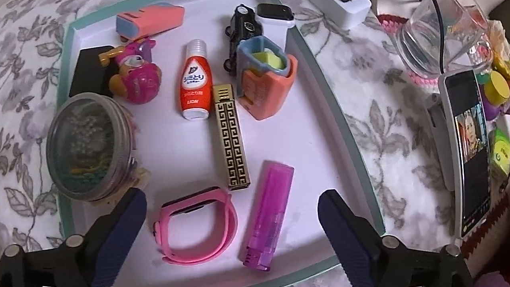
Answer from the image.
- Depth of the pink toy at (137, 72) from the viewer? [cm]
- 18 cm
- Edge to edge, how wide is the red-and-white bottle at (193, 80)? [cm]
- 3 cm
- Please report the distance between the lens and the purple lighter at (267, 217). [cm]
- 17 cm
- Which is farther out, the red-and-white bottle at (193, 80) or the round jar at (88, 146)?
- the red-and-white bottle
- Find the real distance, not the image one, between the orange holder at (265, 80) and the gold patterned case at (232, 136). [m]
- 0.05 m
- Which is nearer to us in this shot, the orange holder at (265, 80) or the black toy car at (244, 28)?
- the orange holder
